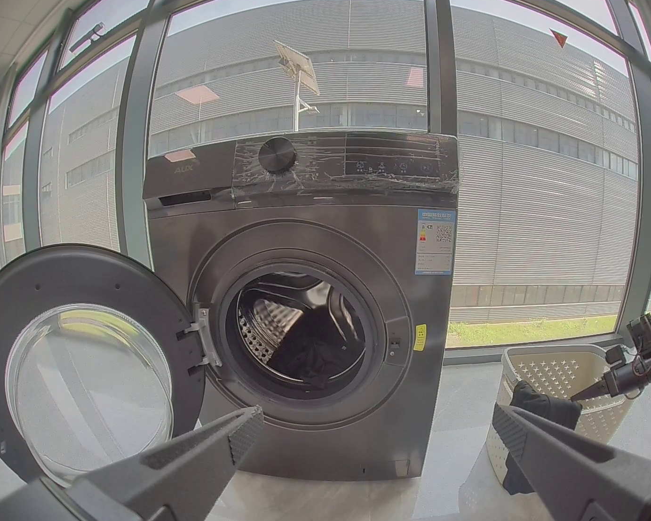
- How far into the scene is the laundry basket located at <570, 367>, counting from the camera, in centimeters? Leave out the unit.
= 47.0
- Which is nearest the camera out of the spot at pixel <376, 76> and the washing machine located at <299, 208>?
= washing machine located at <299, 208>
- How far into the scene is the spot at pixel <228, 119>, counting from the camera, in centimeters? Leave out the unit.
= 107.1
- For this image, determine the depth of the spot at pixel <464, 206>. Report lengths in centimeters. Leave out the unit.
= 92.5
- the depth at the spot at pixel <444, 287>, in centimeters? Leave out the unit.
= 38.9
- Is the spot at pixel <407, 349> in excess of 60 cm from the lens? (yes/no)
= No.
